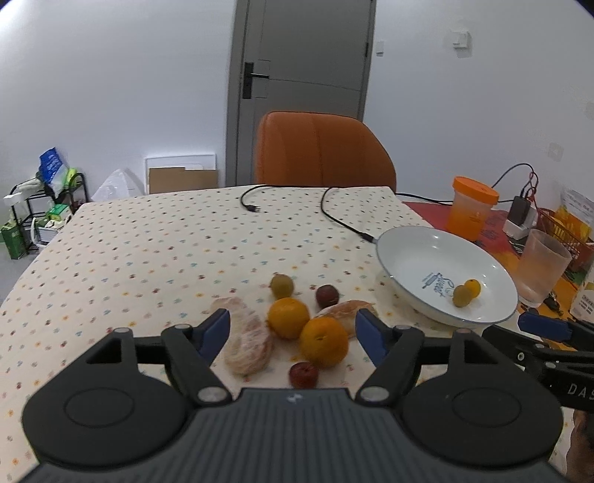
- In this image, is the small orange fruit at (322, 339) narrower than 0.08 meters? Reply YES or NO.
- YES.
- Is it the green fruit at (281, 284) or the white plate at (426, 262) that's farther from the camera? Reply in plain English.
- Comparing the white plate at (426, 262) and the green fruit at (281, 284), the more distant object is the white plate.
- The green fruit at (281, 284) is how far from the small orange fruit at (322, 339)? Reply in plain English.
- Taking depth into account, the small orange fruit at (322, 339) and the green fruit at (281, 284) are 0.088 meters apart.
